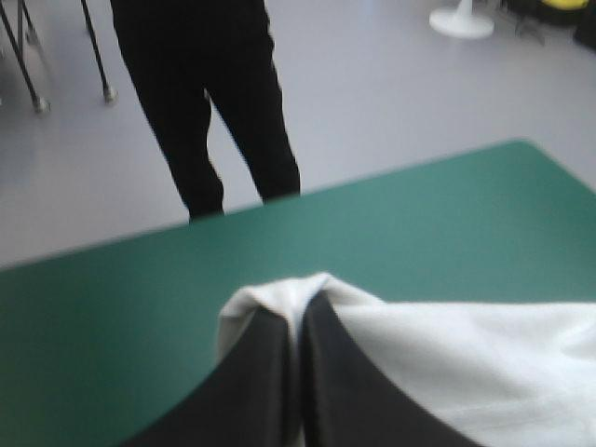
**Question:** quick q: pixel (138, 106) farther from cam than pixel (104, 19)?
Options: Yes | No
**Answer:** No

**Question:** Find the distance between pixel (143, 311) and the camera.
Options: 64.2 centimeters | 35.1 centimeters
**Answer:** 64.2 centimeters

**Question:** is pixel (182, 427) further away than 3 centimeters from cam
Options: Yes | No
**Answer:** Yes

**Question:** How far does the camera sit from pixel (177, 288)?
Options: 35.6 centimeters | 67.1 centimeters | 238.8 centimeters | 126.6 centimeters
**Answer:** 67.1 centimeters

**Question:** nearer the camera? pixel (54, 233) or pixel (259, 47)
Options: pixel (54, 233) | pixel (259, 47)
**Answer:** pixel (259, 47)

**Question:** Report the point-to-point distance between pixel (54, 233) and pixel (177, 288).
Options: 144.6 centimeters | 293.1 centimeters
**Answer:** 144.6 centimeters

